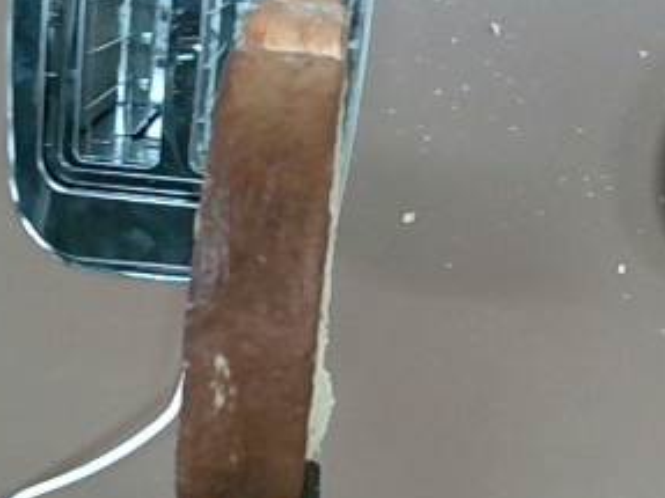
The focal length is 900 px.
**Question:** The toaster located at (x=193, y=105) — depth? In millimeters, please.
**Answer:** 387 millimeters

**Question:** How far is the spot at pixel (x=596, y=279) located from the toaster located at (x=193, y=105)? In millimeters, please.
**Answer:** 344 millimeters

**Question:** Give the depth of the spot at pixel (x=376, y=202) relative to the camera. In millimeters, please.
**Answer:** 593 millimeters

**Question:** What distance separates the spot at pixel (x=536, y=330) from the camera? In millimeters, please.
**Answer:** 628 millimeters

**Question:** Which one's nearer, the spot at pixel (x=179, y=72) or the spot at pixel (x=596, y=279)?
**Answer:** the spot at pixel (x=179, y=72)

